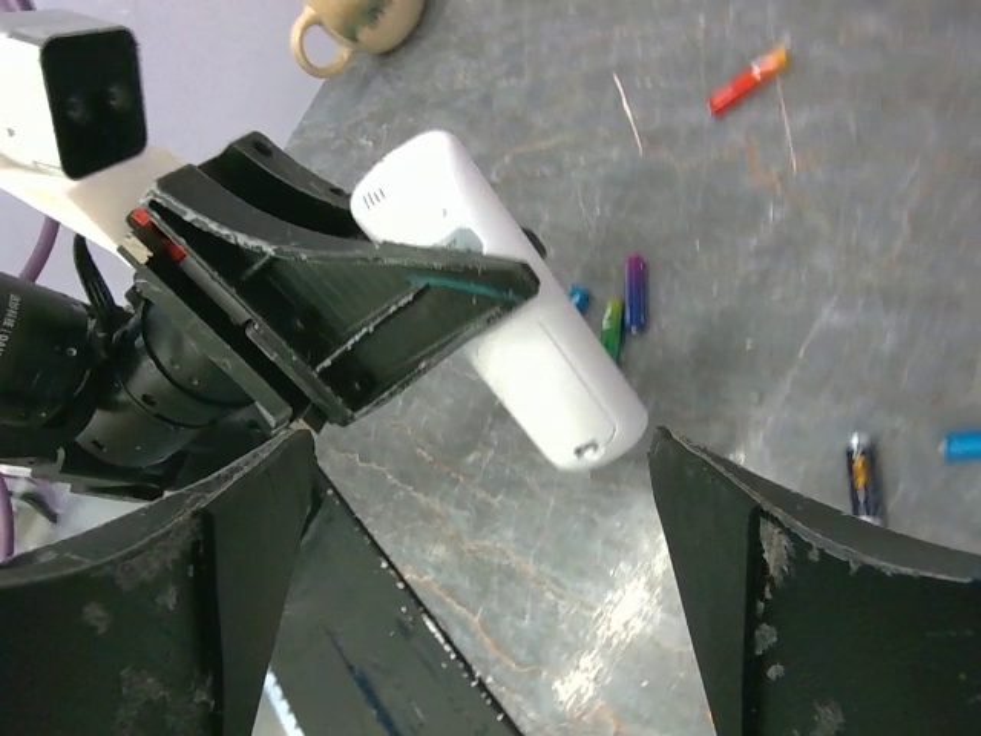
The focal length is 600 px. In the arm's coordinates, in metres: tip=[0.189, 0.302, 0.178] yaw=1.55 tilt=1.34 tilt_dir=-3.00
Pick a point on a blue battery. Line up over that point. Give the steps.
Blue battery: pixel (961, 445)
Going straight down, the gripper lands at: (687, 523)
Gap right in the picture ~ 0.108 m
Gap up in the picture ~ 0.015 m
Picture right, in the arm's axes = (cos(yaw), sin(yaw)) = (cos(1.55), sin(1.55)) = (0.021, 1.000)
Picture up, in the arm's axes = (-sin(yaw), cos(yaw)) = (-1.000, 0.021)
Move = gap right * picture right + gap up * picture up = 0.108 * (0.021, 1.000) + 0.015 * (-1.000, 0.021) = (-0.013, 0.108) m
Goal = tip + move = (0.189, 0.302) + (-0.013, 0.108) = (0.176, 0.410) m
Length of the move = sqrt((-0.013)**2 + 0.108**2) = 0.109 m
Lined up already (within 0.02 m)? 0.109 >= 0.02, so no
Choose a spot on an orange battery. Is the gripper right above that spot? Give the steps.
Orange battery: pixel (771, 62)
Going straight down, the gripper lands at: (687, 523)
Gap right in the picture ~ 0.083 m
Gap up in the picture ~ 0.225 m
Picture right, in the arm's axes = (cos(yaw), sin(yaw)) = (cos(1.55), sin(1.55)) = (0.021, 1.000)
Picture up, in the arm's axes = (-sin(yaw), cos(yaw)) = (-1.000, 0.021)
Move = gap right * picture right + gap up * picture up = 0.083 * (0.021, 1.000) + 0.225 * (-1.000, 0.021) = (-0.223, 0.088) m
Goal = tip + move = (0.189, 0.302) + (-0.223, 0.088) = (-0.034, 0.390) m
Length of the move = sqrt((-0.223)**2 + 0.088**2) = 0.240 m
Lined up (within 0.02 m)? 0.240 >= 0.02, so no
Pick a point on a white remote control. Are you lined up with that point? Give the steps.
White remote control: pixel (426, 198)
Going straight down, the gripper lands at: (687, 523)
Gap right in the picture ~ -0.020 m
Gap up in the picture ~ 0.084 m
Picture right, in the arm's axes = (cos(yaw), sin(yaw)) = (cos(1.55), sin(1.55)) = (0.021, 1.000)
Picture up, in the arm's axes = (-sin(yaw), cos(yaw)) = (-1.000, 0.021)
Move = gap right * picture right + gap up * picture up = -0.020 * (0.021, 1.000) + 0.084 * (-1.000, 0.021) = (-0.084, -0.018) m
Goal = tip + move = (0.189, 0.302) + (-0.084, -0.018) = (0.105, 0.284) m
Length of the move = sqrt((-0.084)**2 + (-0.018)**2) = 0.086 m
Lined up (within 0.02 m)? 0.086 >= 0.02, so no
